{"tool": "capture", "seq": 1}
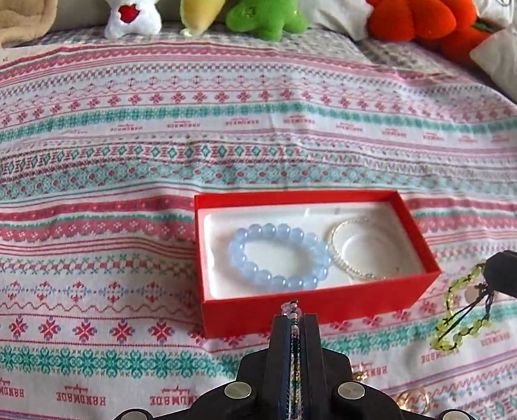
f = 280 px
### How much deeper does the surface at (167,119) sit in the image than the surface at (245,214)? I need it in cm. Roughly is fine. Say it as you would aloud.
Thirteen centimetres

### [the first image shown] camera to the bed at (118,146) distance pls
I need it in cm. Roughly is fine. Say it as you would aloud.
Thirty-four centimetres

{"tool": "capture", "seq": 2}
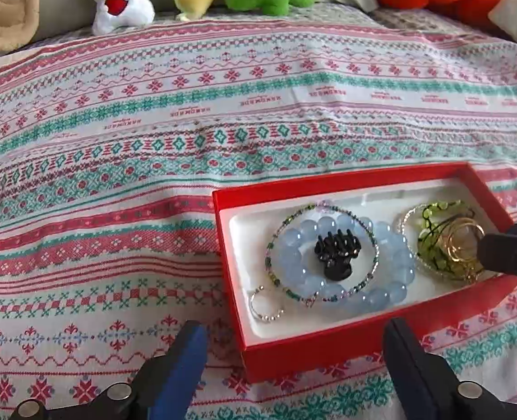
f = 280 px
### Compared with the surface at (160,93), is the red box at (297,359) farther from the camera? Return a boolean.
False

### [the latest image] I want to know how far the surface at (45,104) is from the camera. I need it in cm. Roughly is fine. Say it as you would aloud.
Thirty-four centimetres

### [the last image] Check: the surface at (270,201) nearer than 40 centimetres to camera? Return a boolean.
True

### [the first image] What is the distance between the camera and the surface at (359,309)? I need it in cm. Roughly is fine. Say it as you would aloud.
Twenty-four centimetres

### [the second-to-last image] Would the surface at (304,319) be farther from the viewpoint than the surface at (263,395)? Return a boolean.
True

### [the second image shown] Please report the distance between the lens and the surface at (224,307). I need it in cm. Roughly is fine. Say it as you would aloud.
Nineteen centimetres

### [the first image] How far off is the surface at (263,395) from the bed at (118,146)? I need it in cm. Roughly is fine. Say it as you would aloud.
Thirty-three centimetres

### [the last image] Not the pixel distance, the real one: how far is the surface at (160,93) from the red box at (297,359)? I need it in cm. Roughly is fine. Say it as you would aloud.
Thirty-one centimetres

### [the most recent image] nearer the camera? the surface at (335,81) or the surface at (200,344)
The surface at (200,344)

